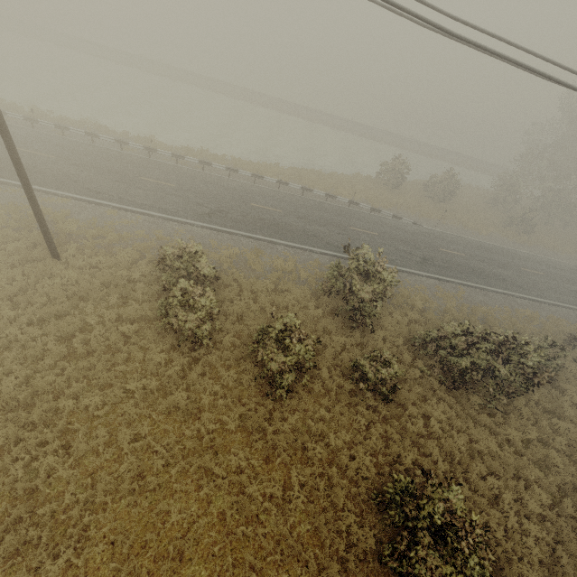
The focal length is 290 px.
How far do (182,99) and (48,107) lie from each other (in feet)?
56.7

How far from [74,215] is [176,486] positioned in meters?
14.4

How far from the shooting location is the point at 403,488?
777cm

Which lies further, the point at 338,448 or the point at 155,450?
the point at 338,448

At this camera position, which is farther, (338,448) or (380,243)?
(380,243)

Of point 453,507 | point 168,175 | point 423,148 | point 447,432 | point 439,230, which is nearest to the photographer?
point 453,507

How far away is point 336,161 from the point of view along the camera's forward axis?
3438 cm

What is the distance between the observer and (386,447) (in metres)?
10.6

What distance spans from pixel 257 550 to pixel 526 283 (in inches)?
975

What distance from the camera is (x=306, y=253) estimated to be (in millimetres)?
17985

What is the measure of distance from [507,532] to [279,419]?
8135 mm

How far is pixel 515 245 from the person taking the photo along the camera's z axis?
90.6 ft

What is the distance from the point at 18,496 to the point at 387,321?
1451 cm

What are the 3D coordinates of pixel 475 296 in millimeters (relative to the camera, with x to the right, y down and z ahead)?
(12430, 533, 19178)

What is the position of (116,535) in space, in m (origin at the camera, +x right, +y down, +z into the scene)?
(-4.33, 6.21, 7.26)

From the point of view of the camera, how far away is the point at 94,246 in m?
14.1

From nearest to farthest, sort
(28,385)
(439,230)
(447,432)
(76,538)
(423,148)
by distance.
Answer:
(76,538) → (28,385) → (447,432) → (439,230) → (423,148)

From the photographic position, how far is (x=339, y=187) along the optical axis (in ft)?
84.7

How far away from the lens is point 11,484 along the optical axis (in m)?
7.35

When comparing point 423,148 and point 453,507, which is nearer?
point 453,507
